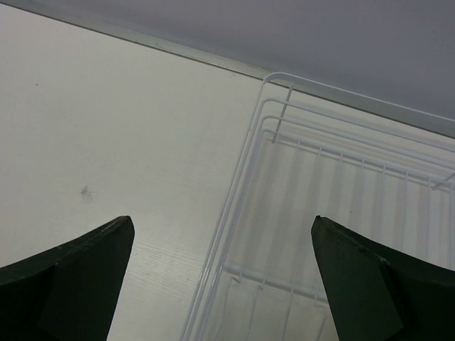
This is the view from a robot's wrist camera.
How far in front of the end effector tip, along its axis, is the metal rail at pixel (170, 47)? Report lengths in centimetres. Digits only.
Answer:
40.9
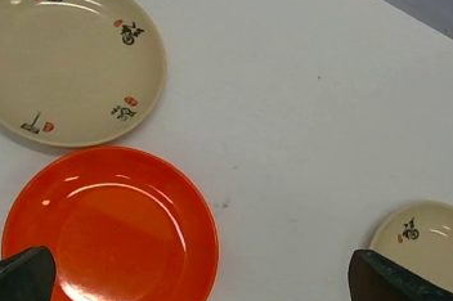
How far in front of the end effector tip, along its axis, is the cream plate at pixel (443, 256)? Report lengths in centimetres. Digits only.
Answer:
16.5
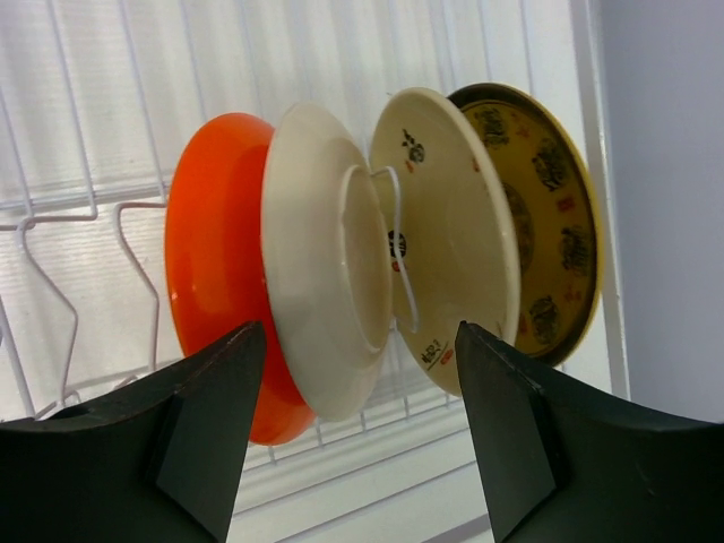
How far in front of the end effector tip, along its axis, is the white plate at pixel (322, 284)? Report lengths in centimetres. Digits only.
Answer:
1.9
